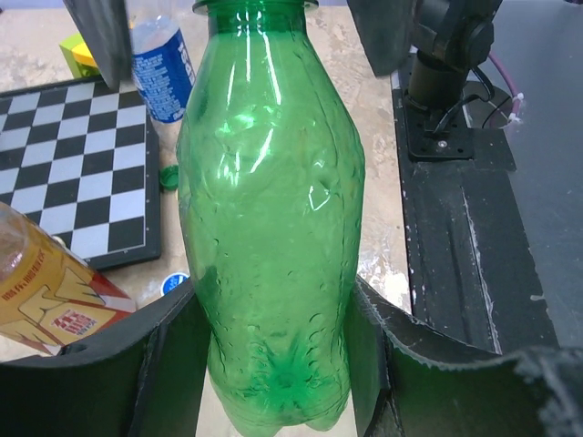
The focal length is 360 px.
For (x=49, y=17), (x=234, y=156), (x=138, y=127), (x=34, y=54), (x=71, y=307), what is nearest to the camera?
(x=234, y=156)

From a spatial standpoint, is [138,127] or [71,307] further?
[138,127]

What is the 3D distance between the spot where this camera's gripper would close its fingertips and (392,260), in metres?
0.215

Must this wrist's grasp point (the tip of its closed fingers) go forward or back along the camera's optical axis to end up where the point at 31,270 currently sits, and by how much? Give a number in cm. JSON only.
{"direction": "forward", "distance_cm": 5.7}

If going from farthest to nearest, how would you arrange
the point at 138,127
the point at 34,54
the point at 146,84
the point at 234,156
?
the point at 34,54
the point at 138,127
the point at 146,84
the point at 234,156

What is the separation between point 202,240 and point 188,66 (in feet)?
1.007

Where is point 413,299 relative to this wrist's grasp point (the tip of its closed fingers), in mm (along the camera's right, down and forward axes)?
(111, 45, 166)

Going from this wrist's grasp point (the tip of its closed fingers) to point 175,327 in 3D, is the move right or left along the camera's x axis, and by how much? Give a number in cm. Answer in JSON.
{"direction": "left", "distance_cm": 2.5}

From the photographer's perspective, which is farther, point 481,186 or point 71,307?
point 481,186

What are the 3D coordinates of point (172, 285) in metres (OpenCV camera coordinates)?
(-0.113, 0.058, 0.320)

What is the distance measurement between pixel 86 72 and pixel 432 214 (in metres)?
0.493

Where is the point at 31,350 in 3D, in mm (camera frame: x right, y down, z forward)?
(-233, 113, 307)

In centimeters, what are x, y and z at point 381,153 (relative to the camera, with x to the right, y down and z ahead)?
(9.8, -7.9, 41.5)

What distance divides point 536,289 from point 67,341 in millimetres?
381

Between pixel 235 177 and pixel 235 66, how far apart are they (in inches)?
1.06

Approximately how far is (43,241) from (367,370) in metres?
0.216

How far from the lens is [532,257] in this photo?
32.5cm

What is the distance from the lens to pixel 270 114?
0.278 feet

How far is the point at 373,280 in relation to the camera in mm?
328

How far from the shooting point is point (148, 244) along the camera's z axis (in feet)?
1.110

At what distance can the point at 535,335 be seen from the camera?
28.6 centimetres

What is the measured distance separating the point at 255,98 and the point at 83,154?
40.5 centimetres

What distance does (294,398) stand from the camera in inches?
4.46

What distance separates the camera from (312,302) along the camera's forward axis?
0.100m

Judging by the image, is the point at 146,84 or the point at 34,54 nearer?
the point at 146,84

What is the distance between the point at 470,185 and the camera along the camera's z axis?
37.4 centimetres

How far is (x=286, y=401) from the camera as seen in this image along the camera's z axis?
11.3 cm
